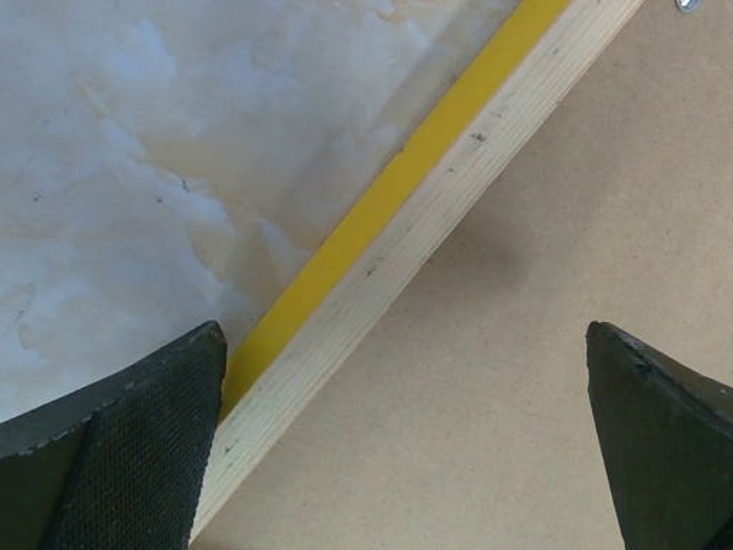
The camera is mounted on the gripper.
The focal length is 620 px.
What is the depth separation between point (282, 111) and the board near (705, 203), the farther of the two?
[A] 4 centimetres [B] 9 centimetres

A

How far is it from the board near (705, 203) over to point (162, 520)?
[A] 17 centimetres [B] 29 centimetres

A

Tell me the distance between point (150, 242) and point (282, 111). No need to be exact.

4 centimetres.

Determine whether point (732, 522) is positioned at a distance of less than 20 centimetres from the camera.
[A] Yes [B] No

A

